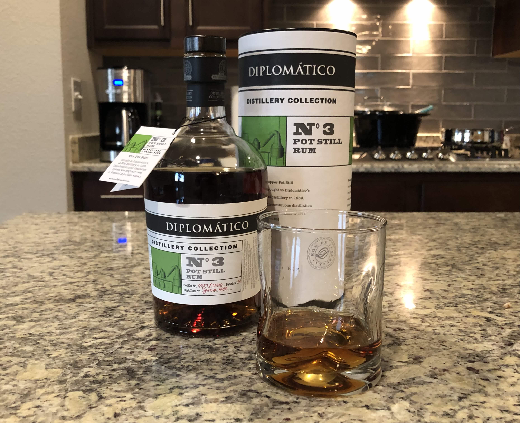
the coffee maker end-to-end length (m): 0.3
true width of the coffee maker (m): 0.2
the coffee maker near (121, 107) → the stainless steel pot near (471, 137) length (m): 1.3
